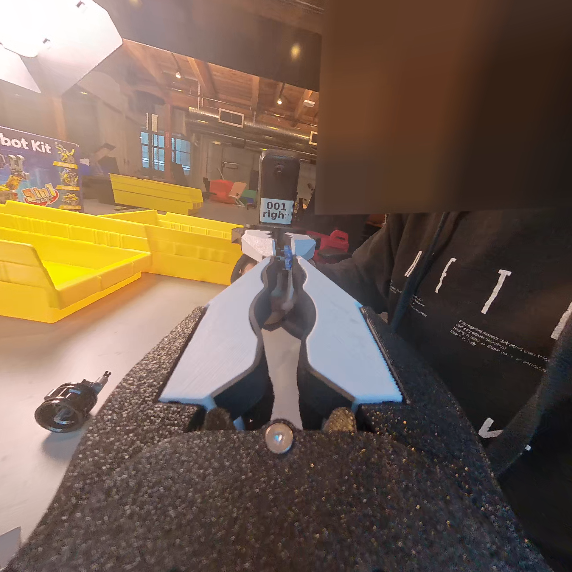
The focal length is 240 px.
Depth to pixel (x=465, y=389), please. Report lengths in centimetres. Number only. 18.4
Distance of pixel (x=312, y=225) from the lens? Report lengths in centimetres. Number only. 144.7
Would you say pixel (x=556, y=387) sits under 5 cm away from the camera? No
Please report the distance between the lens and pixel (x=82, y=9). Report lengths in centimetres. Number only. 41.5
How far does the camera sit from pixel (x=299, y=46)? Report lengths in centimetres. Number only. 313.0
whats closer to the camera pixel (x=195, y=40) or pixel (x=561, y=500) pixel (x=561, y=500)
